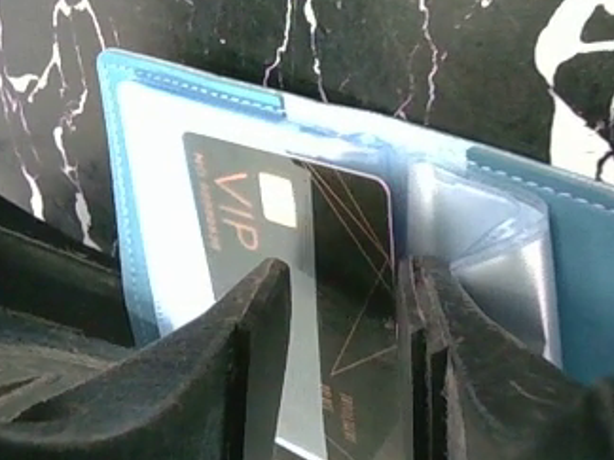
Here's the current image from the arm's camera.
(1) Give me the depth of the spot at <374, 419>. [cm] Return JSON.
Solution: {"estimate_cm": 17.0}
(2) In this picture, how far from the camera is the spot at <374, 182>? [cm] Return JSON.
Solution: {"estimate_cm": 14.1}
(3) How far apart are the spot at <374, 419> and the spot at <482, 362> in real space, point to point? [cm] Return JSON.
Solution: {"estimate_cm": 8.5}
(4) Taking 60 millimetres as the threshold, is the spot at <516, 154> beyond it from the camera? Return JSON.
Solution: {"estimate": true}
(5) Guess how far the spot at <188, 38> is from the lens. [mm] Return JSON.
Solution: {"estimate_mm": 176}
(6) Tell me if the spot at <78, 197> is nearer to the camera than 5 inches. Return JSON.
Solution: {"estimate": false}
